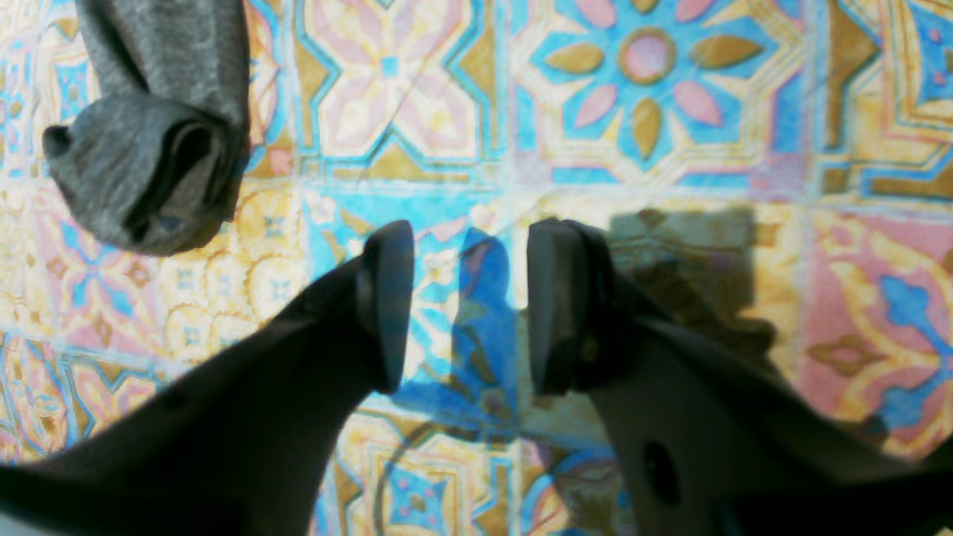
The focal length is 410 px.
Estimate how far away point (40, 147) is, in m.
0.223
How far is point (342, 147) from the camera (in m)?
0.179
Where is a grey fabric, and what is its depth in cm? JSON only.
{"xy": [147, 157], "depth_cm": 16.4}
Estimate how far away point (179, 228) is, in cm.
18.7
